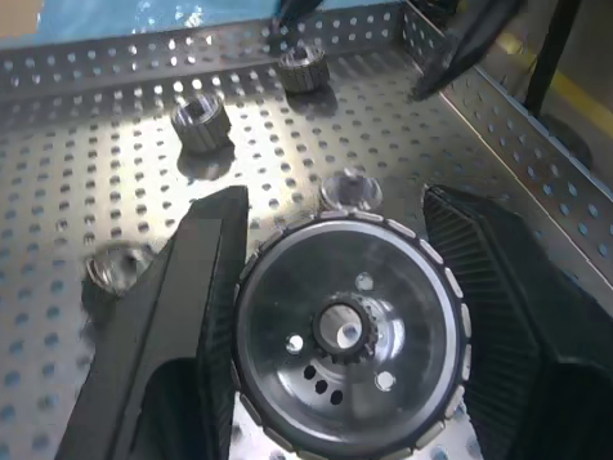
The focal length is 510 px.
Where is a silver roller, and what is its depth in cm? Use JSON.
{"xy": [201, 124], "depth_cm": 31.1}
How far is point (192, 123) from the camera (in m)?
0.316
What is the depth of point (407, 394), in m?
0.076
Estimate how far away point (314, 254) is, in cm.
8.5
